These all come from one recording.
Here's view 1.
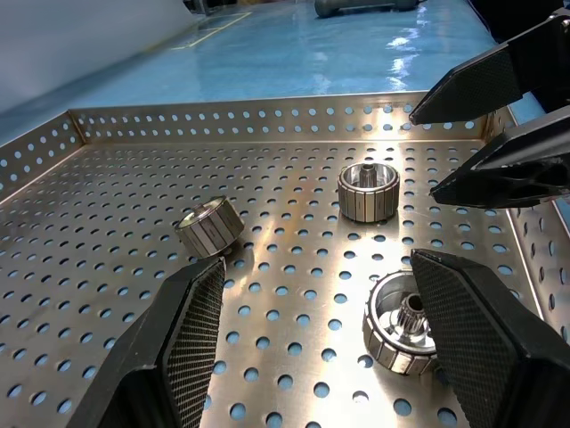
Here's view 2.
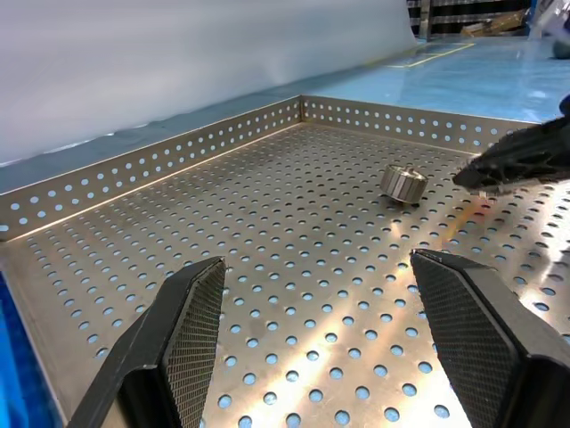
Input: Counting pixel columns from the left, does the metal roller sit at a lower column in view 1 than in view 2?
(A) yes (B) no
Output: A
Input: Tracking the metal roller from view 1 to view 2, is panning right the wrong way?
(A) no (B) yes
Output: A
